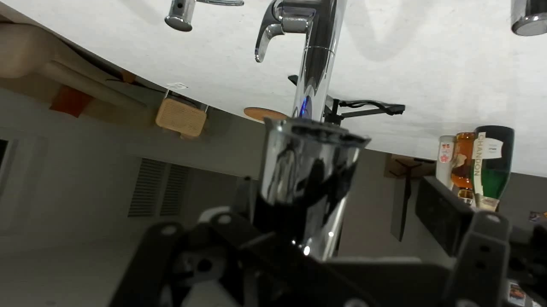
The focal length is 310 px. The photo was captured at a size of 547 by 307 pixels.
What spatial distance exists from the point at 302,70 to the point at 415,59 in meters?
0.31

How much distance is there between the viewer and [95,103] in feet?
15.14

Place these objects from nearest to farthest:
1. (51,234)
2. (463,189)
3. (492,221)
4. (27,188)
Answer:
(492,221) < (463,189) < (27,188) < (51,234)

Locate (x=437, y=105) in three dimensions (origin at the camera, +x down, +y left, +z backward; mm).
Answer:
(-116, -381, -742)

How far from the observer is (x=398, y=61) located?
571 millimetres

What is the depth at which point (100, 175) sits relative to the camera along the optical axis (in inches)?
199.95

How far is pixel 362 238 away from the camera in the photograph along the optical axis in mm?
4169

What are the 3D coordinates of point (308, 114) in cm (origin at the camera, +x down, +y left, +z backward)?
(-4.1, -3.3, -32.3)

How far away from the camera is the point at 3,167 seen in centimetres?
389.3

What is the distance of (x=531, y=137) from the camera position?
82.6 centimetres

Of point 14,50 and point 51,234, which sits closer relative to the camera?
point 14,50

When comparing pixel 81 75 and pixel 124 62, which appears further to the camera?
pixel 81 75

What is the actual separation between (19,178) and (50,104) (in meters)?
1.04

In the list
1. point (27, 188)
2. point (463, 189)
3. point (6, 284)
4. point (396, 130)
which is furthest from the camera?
point (27, 188)

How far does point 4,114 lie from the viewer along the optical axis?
3.81 metres

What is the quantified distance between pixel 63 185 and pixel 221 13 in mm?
5092

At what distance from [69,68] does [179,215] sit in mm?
4397

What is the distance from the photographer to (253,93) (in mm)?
940

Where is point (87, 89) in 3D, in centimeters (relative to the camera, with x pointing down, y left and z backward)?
(-77.8, 225.2, -374.5)

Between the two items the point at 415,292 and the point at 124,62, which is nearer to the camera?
the point at 415,292

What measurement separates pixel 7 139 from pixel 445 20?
4.95m

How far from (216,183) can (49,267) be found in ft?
10.97

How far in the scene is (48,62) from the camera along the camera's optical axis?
3.23 meters
